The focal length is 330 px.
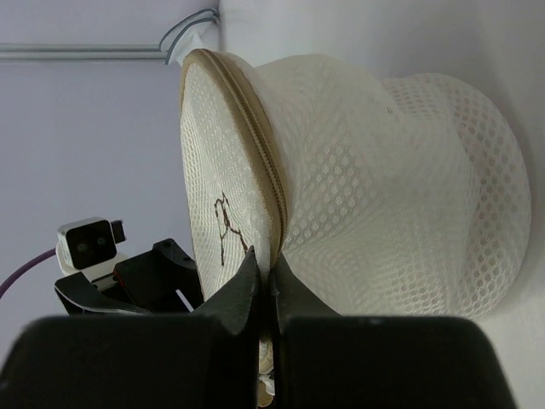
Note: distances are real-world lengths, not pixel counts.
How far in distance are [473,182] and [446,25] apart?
0.311ft

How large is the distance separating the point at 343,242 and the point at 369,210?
1.7cm

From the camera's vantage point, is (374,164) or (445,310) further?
(445,310)

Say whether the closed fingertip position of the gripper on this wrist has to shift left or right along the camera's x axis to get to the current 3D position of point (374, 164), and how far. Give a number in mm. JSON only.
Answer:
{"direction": "right", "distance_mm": 41}

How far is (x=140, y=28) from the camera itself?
751 millimetres

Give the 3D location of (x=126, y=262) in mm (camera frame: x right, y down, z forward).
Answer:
(-135, 54, 310)

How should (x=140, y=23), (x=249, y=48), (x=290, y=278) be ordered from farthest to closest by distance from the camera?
(x=140, y=23), (x=249, y=48), (x=290, y=278)

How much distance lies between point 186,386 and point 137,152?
87.3cm

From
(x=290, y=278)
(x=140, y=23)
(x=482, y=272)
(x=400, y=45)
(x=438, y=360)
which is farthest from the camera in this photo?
(x=140, y=23)

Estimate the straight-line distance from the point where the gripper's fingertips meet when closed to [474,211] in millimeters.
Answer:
96

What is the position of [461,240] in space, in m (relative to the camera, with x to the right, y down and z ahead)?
(0.086, 0.016, 0.149)

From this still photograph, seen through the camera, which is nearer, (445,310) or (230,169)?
(230,169)

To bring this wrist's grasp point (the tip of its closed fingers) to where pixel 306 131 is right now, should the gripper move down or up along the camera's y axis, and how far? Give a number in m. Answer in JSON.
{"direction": "up", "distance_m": 0.047}

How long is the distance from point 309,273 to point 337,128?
0.057m

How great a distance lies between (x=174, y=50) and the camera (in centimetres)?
69.9

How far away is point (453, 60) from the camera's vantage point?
0.591ft

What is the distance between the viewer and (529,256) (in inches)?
6.11

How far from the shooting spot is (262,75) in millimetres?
128

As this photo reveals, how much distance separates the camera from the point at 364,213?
0.428 ft

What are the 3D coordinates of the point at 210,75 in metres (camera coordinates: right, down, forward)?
(-0.022, -0.048, 0.122)

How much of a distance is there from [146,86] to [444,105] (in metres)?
0.835

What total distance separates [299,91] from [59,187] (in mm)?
817

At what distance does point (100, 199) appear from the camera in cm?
79.3

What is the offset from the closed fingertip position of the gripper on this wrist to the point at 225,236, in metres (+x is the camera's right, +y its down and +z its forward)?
(-0.020, -0.006, 0.010)

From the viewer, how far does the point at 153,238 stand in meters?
0.824

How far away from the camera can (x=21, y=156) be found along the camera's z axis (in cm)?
74.8

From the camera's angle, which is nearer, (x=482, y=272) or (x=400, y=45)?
(x=482, y=272)
